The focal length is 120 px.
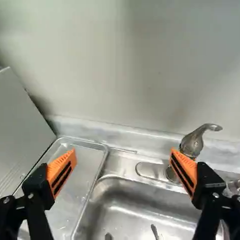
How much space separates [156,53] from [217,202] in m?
0.269

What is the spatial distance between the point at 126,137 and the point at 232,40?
359mm

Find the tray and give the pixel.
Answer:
(76, 170)

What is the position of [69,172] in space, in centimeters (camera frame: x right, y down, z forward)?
(-6.9, 7.3, 16.0)

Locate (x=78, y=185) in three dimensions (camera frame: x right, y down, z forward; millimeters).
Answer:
(-135, 212, 374)

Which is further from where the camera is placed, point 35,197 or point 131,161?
point 131,161

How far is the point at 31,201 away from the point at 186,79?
13.25 inches

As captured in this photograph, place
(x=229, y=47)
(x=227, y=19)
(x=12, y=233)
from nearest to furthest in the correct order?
1. (x=12, y=233)
2. (x=227, y=19)
3. (x=229, y=47)

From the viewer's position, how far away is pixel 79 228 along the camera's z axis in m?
0.289

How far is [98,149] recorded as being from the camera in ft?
1.520

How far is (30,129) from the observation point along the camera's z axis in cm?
37.7

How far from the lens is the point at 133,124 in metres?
0.420

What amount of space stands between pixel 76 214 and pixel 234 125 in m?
0.505

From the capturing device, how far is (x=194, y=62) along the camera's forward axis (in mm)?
252

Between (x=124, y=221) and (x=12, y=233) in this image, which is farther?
(x=124, y=221)

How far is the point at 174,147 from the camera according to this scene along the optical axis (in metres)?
0.405

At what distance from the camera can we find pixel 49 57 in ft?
1.077

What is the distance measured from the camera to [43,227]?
0.078m
